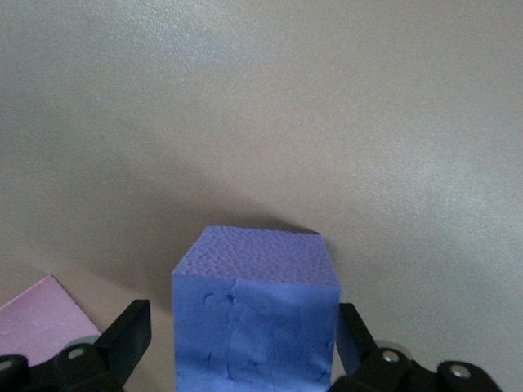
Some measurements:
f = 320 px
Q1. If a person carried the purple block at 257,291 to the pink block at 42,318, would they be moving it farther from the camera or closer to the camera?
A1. farther

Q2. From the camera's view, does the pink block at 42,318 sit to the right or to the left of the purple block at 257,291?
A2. left

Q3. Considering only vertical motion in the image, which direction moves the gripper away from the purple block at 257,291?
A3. down

